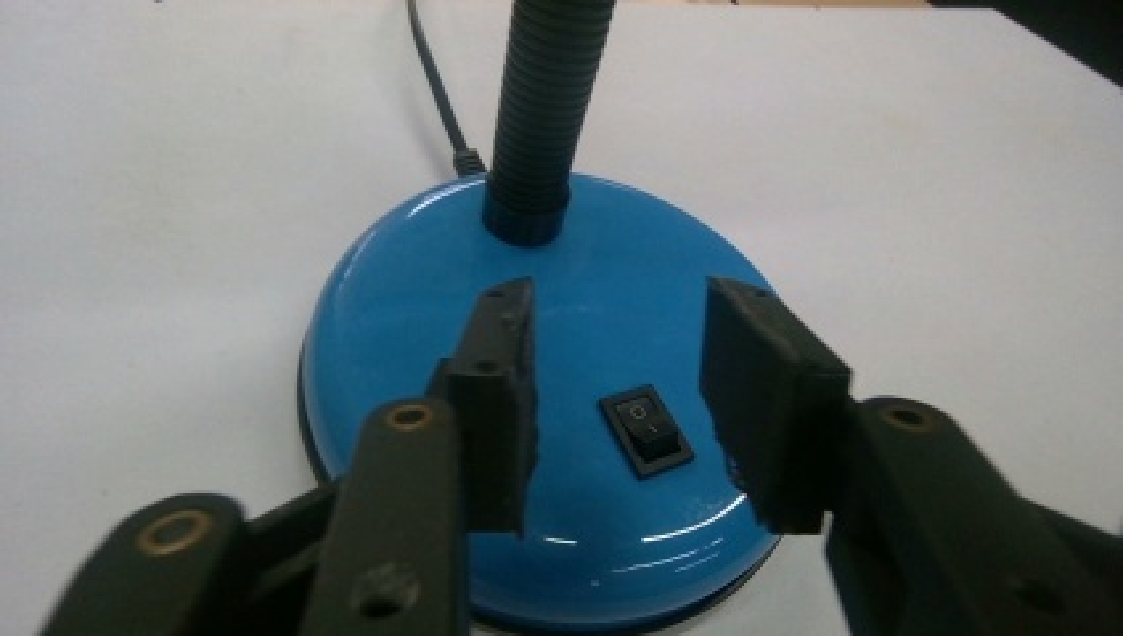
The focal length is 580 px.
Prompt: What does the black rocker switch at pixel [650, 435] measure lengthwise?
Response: approx. 0.019m

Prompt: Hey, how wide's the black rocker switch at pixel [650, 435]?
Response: approx. 0.013m

